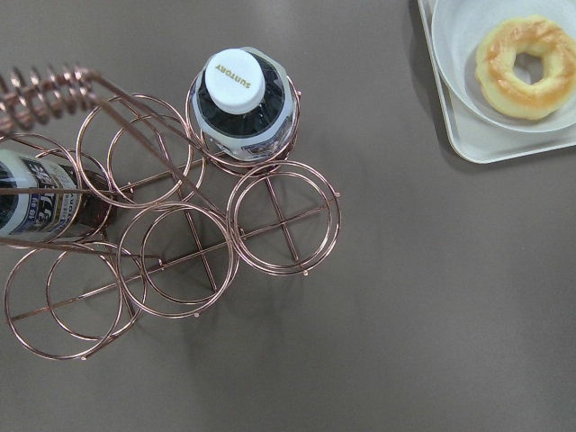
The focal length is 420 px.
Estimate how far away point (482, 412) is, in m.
0.43
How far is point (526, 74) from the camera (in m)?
0.44
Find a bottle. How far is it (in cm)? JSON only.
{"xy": [243, 98], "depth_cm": 21.7}
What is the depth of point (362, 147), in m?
0.43
